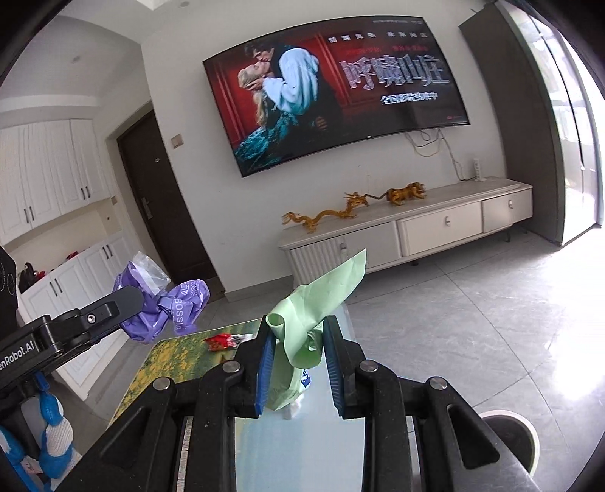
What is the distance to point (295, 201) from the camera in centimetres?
138.8

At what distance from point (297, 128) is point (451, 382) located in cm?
140.9

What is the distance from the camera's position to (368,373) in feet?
0.242

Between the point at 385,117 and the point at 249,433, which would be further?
the point at 385,117

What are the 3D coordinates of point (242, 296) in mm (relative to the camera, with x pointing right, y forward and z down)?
(-431, 1728, 253)

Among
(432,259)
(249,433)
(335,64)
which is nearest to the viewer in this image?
(249,433)

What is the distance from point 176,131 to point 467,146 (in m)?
2.032

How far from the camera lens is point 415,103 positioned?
1025mm

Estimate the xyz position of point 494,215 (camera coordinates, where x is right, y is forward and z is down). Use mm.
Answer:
(1237, 1057, -304)

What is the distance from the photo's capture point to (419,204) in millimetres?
1141

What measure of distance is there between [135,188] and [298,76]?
2.074m

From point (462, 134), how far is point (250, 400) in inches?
71.93

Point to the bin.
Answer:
[511, 435]

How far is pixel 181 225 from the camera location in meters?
2.162

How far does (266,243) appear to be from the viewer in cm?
153.3

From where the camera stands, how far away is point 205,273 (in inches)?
93.06

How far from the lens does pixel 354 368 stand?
3.09 inches

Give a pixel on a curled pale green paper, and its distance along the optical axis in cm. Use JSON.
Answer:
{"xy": [314, 299], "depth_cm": 11.5}

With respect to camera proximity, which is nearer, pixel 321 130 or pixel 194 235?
pixel 321 130
